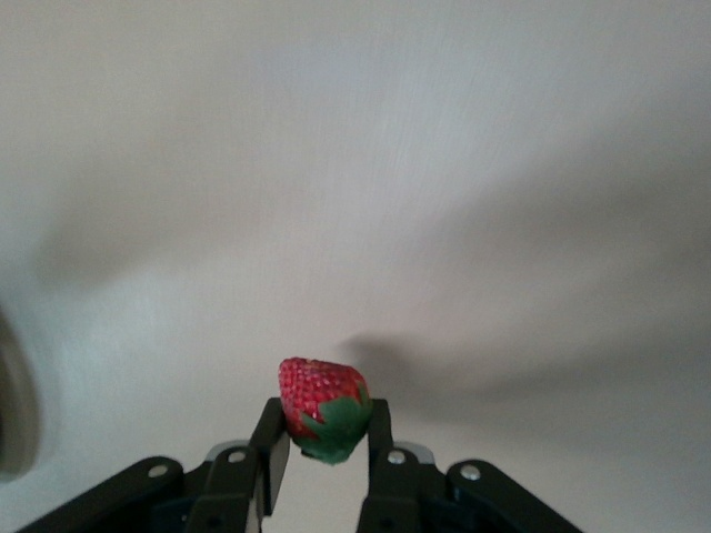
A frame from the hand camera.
[INFO] the strawberry physical width: 0.029 m.
[INFO] the strawberry depth value: 0.134 m.
